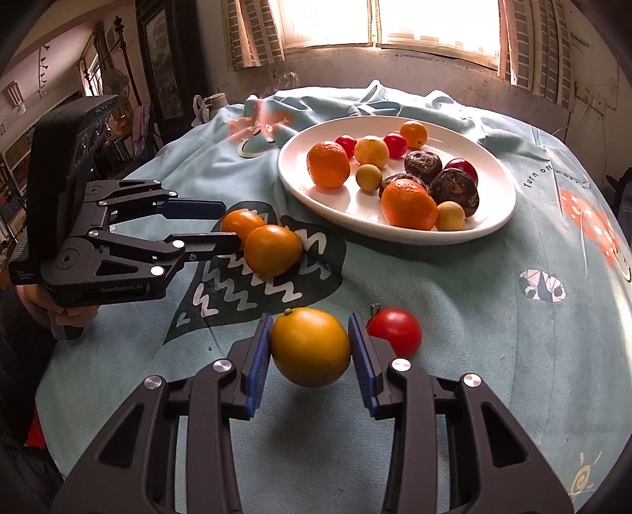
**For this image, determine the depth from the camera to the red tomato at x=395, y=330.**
11.7 cm

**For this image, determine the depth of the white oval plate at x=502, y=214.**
15.3 cm

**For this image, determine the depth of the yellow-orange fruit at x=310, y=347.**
9.7 cm

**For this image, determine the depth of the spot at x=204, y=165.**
30.7 cm

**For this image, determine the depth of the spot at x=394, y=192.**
15.5 cm

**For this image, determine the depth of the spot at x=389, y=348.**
8.9 cm

